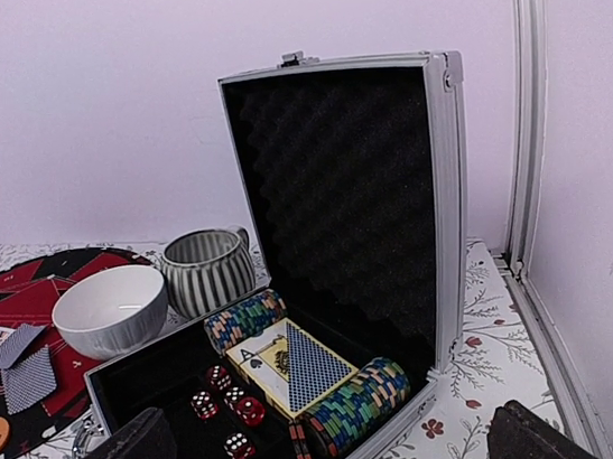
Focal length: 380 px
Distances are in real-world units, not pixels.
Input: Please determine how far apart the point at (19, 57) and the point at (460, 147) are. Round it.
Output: Around 74cm.
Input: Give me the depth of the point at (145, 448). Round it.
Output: Depth: 8cm.
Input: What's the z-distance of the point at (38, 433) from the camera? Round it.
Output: Approximately 24cm.
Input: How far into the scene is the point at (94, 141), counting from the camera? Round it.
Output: Its depth is about 55cm.
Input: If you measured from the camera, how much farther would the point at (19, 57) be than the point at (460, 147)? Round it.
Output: Around 33cm deeper.
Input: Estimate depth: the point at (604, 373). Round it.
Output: I'd estimate 24cm.
